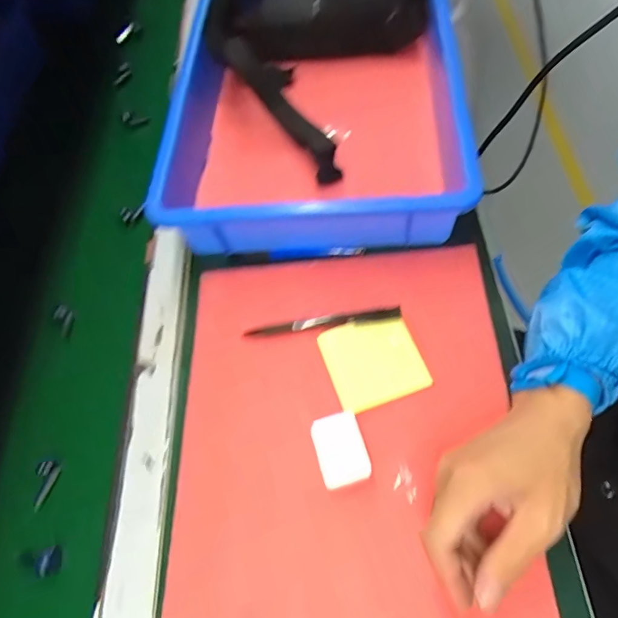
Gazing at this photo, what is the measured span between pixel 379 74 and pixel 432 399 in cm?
41.3

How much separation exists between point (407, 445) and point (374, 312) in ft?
0.386

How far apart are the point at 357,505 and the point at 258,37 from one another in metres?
0.532

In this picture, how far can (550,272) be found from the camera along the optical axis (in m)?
0.827

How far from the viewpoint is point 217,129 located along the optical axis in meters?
0.539

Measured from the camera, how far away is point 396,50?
1.891 feet

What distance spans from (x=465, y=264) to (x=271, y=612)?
1.061 feet

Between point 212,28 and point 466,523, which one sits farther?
point 212,28

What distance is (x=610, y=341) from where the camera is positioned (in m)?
0.290

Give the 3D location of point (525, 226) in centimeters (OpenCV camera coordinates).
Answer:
(40.4, -15.4, 81.6)

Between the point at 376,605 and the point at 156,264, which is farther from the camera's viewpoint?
the point at 156,264

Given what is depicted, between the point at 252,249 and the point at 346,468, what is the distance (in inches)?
9.02

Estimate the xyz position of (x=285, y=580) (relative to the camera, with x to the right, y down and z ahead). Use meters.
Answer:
(-0.017, 0.199, 0.317)

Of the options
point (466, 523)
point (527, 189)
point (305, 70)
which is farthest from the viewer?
point (527, 189)

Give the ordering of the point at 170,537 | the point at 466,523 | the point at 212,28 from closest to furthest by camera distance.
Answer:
the point at 466,523, the point at 170,537, the point at 212,28

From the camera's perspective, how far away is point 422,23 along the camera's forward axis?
1.855 feet

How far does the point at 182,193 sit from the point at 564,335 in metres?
0.503

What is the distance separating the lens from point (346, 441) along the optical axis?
32.9 cm

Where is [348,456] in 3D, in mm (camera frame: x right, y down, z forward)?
(30, 109, 322)

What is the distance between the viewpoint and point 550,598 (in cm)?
27.4

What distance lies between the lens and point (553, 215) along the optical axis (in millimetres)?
812

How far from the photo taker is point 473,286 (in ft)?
1.302

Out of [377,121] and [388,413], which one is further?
[377,121]
